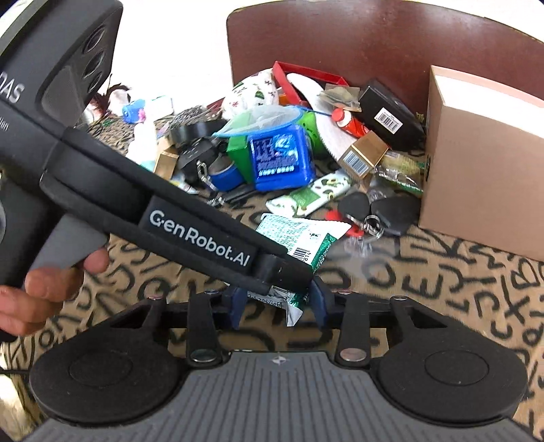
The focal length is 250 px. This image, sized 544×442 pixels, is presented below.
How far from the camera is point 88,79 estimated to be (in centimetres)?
8.9

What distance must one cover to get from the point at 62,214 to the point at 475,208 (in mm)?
261

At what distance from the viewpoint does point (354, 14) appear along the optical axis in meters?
0.31

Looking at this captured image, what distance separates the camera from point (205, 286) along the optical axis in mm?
182

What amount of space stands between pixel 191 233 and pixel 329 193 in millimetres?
191

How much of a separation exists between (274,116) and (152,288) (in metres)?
0.20

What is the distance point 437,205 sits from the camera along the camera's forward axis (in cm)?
18.9

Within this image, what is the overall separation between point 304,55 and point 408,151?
262mm

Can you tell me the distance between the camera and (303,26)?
36.1 centimetres

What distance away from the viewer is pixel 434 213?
0.20m

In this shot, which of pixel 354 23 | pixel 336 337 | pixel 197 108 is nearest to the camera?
pixel 336 337

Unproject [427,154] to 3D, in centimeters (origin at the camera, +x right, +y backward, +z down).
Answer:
(17.8, -26.3, -8.1)

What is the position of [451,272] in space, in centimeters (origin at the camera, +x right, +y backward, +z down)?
(13.8, -16.7, 4.1)

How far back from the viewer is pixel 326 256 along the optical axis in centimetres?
19.7

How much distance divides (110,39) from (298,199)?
207 millimetres

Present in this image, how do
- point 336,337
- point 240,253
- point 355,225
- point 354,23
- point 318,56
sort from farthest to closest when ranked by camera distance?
point 318,56 → point 354,23 → point 355,225 → point 336,337 → point 240,253

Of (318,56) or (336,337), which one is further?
(318,56)

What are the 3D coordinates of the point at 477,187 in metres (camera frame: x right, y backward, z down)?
(0.158, -0.156, -0.027)

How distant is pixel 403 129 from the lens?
1.004ft

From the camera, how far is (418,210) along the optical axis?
0.22 metres

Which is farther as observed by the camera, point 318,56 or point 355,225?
point 318,56

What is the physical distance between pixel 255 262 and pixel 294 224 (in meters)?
0.09
